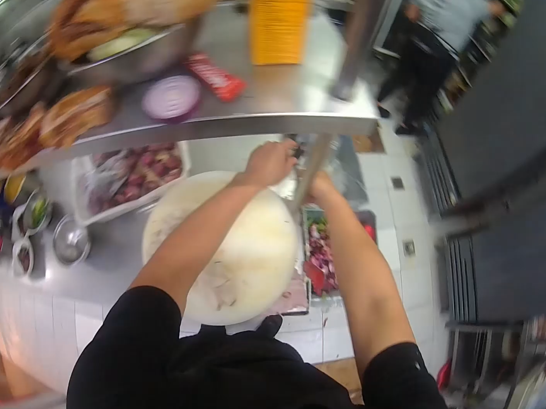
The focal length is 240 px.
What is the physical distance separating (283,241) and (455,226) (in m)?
1.41

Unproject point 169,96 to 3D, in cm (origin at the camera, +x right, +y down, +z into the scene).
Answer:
(-9.0, -9.6, 18.0)

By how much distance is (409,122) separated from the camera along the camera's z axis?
166.7 centimetres

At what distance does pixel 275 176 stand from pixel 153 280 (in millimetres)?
288

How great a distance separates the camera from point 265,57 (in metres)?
0.21

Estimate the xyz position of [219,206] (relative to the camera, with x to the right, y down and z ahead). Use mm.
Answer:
(-90, 3, 395)

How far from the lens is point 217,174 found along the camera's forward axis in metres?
0.57

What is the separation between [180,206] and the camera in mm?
521

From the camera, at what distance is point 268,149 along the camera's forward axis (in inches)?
18.35

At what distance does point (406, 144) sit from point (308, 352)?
1742mm

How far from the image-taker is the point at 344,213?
1.389 ft

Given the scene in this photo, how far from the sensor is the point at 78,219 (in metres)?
0.51

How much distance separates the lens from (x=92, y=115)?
172 millimetres

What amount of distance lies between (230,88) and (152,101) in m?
0.07

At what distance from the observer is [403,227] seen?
1.59m

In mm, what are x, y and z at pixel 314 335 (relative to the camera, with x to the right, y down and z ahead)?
(261, 767, 1236)
